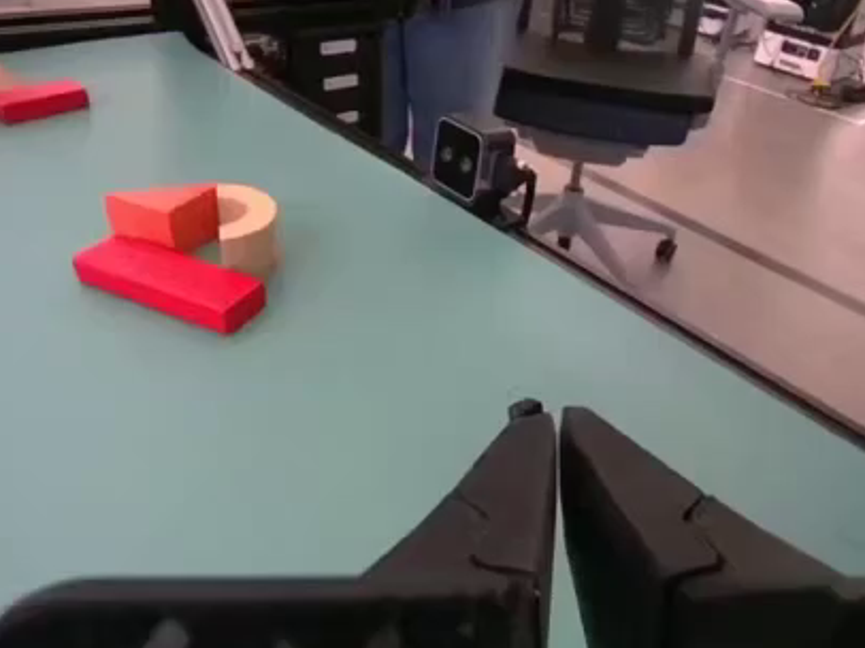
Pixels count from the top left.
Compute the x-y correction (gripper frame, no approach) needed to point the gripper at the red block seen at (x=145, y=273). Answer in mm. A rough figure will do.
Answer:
Left 178 mm; down 39 mm.
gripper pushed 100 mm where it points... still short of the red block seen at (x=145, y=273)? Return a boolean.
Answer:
True
